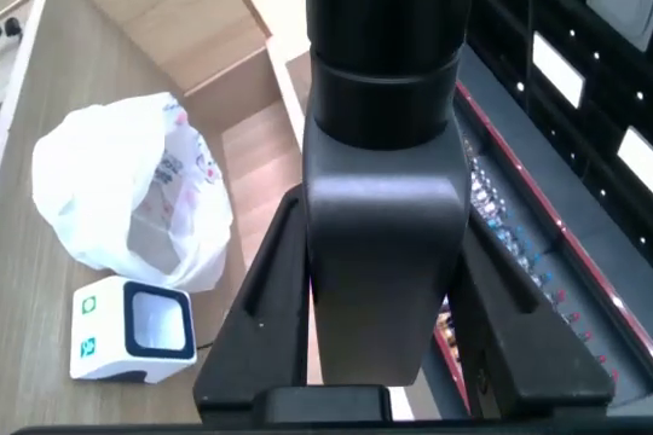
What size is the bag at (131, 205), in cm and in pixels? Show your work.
Physical size ≈ 21.8 cm
Endpoints: (113, 103), (146, 282)
Size in the image = sqrt((146 - 113)^2 + (282 - 103)^2) = 182 px
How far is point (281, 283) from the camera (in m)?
0.090
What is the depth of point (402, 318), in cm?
10.6
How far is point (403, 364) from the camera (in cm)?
12.7
